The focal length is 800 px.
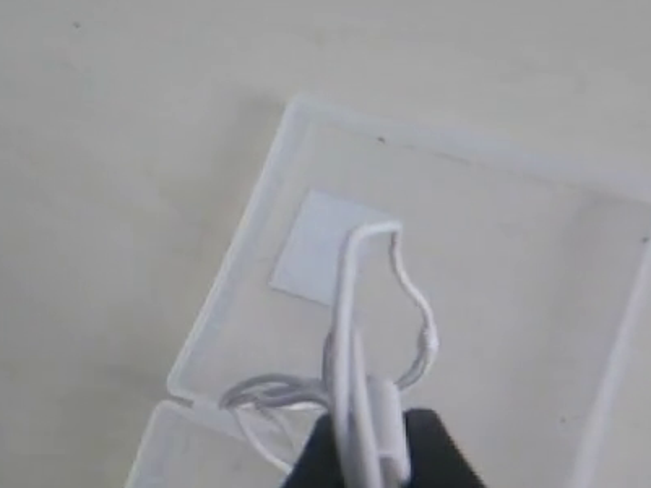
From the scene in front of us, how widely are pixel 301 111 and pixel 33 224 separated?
0.304ft

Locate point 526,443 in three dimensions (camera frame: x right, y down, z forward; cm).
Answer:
(5.1, 5.1, 20.1)

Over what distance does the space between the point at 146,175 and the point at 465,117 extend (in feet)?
0.329

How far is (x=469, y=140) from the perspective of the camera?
230 mm

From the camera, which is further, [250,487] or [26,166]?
[26,166]

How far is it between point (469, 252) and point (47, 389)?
0.130m

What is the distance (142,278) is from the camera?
24.4cm

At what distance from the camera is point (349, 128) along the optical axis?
241 millimetres

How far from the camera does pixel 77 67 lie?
27.5 centimetres

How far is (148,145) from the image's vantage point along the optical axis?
0.846 feet

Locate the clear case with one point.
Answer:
[497, 250]

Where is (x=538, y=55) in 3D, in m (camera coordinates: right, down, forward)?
(0.062, -0.055, 0.233)

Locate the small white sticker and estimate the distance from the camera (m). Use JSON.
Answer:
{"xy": [310, 247], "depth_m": 0.232}

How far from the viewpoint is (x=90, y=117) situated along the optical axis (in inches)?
10.51

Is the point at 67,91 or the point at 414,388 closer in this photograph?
the point at 414,388

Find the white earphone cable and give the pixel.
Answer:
(356,373)

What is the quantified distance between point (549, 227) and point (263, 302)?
0.083m

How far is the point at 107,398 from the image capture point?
235 mm

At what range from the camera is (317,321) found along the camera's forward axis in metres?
0.225

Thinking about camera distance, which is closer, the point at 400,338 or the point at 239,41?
the point at 400,338
